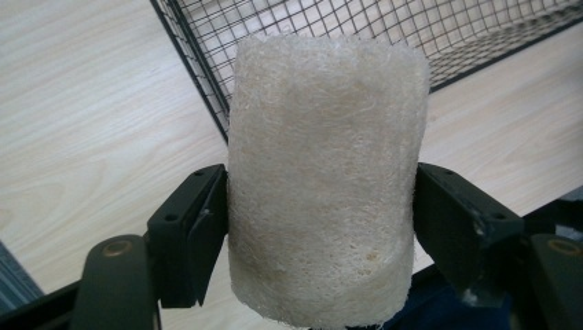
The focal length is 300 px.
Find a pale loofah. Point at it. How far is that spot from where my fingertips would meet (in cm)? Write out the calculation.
Where the fingertips would meet: pixel (317, 184), depth ≈ 11.4 cm
Pale loofah: pixel (323, 186), depth ≈ 7.6 cm
Forward = object depth - fingertip depth = 7.6 - 11.4 = -3.8 cm
Right of the fingertips ≈ -0.1 cm
Down from the fingertips ≈ -0.2 cm
Total distance = √(forward² + right² + down²) = √((-3.8)² + (-0.1)² + (-0.2)²) = 3.8 cm
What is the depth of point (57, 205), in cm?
26.1
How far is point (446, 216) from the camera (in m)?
0.08
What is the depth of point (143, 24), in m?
0.24
